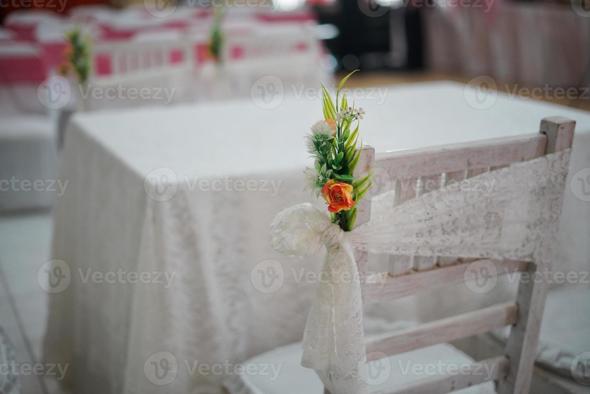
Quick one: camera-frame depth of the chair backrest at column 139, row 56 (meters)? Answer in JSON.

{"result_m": 3.57}

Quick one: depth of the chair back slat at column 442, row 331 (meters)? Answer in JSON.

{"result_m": 1.86}

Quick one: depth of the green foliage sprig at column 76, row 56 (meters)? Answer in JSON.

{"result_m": 3.26}

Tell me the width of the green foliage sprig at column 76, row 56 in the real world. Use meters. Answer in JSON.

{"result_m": 0.09}

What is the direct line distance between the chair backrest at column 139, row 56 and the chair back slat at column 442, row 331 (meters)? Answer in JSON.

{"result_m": 2.07}

